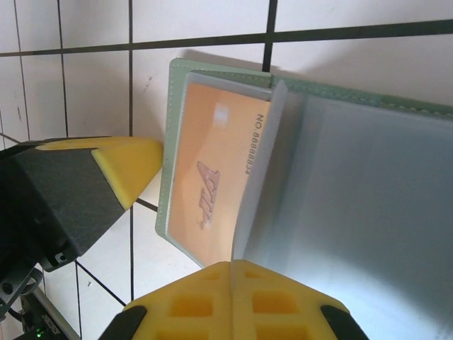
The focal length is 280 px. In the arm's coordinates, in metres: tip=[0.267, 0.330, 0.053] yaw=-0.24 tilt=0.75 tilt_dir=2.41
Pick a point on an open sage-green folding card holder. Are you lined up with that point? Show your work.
Open sage-green folding card holder: at (354, 95)
Going straight down, the gripper lands at: (286, 242)
Offset right in the picture ≈ 0.026 m
Offset up in the picture ≈ 0.059 m
Picture right, in the arm's axes = (cos(yaw), sin(yaw)) = (cos(-0.24), sin(-0.24)) = (0.971, -0.238)
Picture up, in the arm's axes = (-sin(yaw), cos(yaw)) = (0.238, 0.971)
Move = offset right × picture right + offset up × picture up = 0.026 × (0.971, -0.238) + 0.059 × (0.238, 0.971) = (0.039, 0.051) m
Goal = tip + move = (0.267, 0.330) + (0.039, 0.051) = (0.306, 0.381) m
Length of the move = √(0.039² + 0.051²) = 0.064 m
Lined up (within 0.02 m)? 0.064 ≥ 0.02, so no
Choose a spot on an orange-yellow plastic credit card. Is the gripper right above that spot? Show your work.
Orange-yellow plastic credit card: at (212, 177)
Going straight down, the gripper lands at: (286, 242)
Offset right in the picture ≈ -0.031 m
Offset up in the picture ≈ 0.027 m
Picture right, in the arm's axes = (cos(yaw), sin(yaw)) = (cos(-0.24), sin(-0.24)) = (0.971, -0.238)
Picture up, in the arm's axes = (-sin(yaw), cos(yaw)) = (0.238, 0.971)
Move = offset right × picture right + offset up × picture up = -0.031 × (0.971, -0.238) + 0.027 × (0.238, 0.971) = (-0.024, 0.034) m
Goal = tip + move = (0.267, 0.330) + (-0.024, 0.034) = (0.243, 0.364) m
Length of the move = √((-0.024)² + 0.034²) = 0.042 m
Lined up (within 0.02 m)? 0.042 ≥ 0.02, so no
